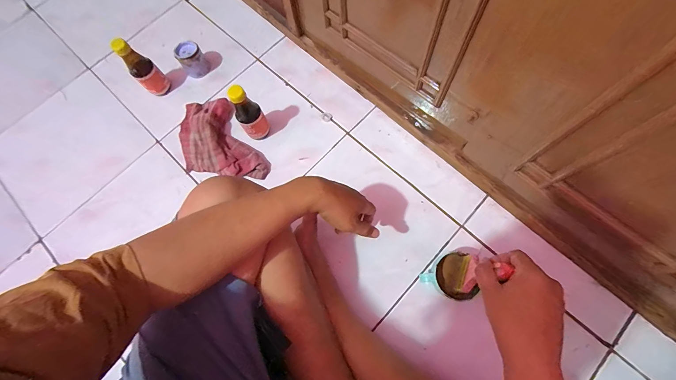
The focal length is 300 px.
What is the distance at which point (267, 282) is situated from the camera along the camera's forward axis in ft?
1.318

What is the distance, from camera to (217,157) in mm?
623

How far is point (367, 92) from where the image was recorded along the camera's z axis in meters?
0.649

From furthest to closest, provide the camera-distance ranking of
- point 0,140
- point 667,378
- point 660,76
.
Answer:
point 0,140 → point 667,378 → point 660,76

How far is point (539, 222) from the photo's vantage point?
55.1cm

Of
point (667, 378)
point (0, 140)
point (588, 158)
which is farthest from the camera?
point (0, 140)

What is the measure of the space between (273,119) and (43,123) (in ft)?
2.194

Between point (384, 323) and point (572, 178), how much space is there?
0.370 meters

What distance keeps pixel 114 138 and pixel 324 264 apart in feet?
2.734

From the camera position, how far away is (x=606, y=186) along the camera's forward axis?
38.5 centimetres

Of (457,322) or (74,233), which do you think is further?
(74,233)

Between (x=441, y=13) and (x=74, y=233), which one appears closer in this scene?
(x=441, y=13)

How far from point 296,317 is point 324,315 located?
44mm

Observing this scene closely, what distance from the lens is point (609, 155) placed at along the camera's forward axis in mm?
343

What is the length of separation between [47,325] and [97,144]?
0.894 m

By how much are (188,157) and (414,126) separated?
490 mm

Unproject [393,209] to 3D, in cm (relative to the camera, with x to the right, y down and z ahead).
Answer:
(10.7, 3.7, 58.0)

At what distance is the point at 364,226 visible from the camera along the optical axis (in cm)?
44.5

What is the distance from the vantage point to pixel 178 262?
31.8cm

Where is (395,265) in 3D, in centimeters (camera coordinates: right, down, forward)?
(10.8, 14.3, 56.4)

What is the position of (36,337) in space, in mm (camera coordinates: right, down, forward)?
(-232, 113, 229)

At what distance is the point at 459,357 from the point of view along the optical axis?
49.9 centimetres

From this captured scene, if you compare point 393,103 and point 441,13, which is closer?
point 441,13
